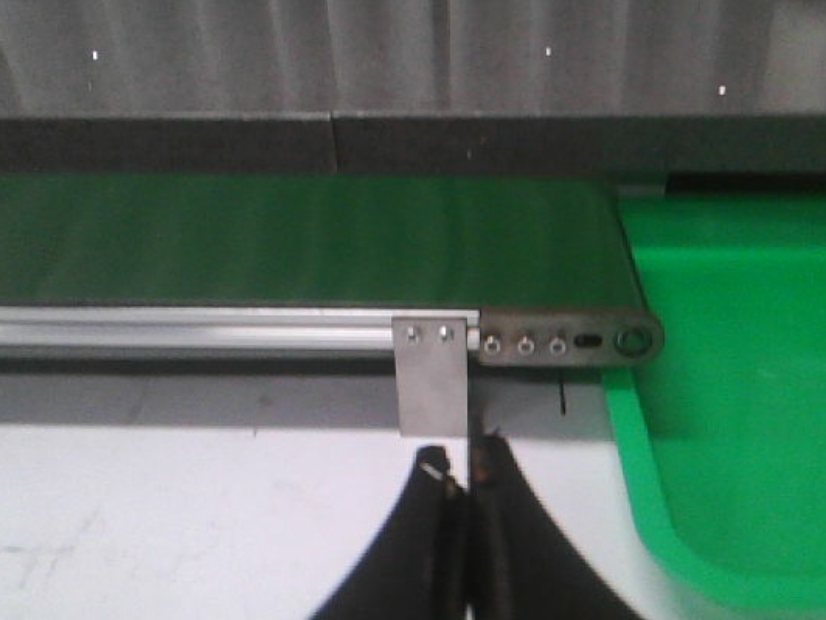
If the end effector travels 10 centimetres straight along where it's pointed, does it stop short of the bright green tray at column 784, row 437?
Yes.
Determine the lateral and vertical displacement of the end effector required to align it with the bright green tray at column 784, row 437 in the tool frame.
Right 15.3 centimetres, down 12.1 centimetres.
